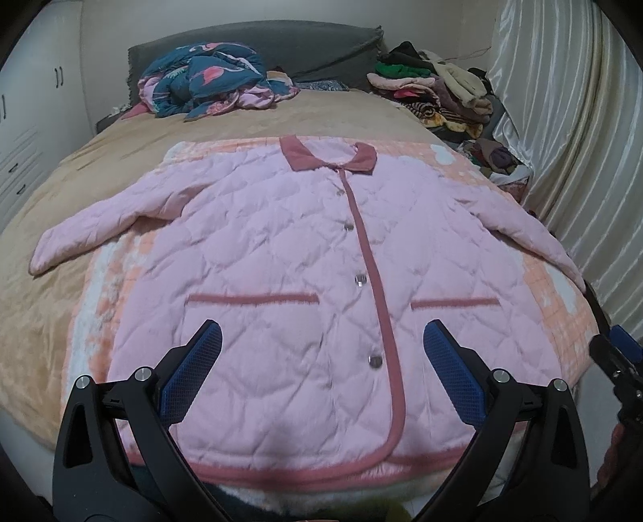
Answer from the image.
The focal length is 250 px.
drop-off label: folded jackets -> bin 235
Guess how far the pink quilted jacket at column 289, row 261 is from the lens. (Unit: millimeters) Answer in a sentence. The camera is 294 millimeters from the pink quilted jacket at column 289, row 261.
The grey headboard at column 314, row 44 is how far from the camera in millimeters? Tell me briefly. 1433 millimeters or so.
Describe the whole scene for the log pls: A pink quilted jacket with darker pink trim is spread out on a bed, between two black grippers with blue pads. Behind it are a bunched blue patterned cover and a pile of folded clothes near a grey headboard. White cabinets stand on the left and pale striped curtains hang on the right.
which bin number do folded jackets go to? Bin 235
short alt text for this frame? Garment laid flat on a bed
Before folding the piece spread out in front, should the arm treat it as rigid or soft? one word Soft
